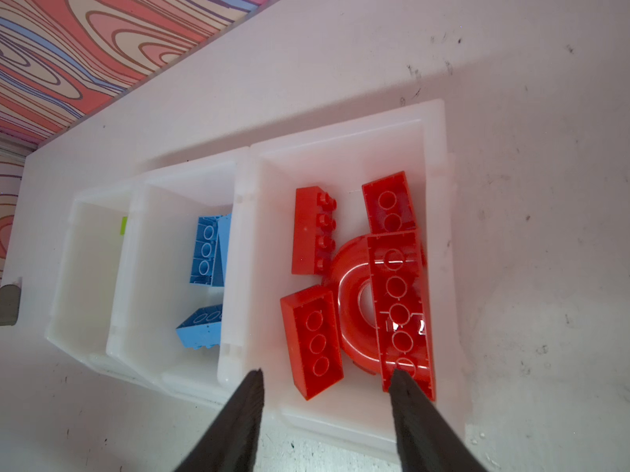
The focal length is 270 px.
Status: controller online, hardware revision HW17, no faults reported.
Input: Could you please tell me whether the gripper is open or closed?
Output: It is open.
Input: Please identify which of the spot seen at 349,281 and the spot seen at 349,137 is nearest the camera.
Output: The spot seen at 349,137 is nearer.
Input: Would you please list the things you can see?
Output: I can see white bins holding red and blue toy bricks, a red ring-shaped piece, a bit of something green, a pale surface, a colourful swirly-patterned area and two dark gripper fingers.
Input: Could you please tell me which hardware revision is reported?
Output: HW17
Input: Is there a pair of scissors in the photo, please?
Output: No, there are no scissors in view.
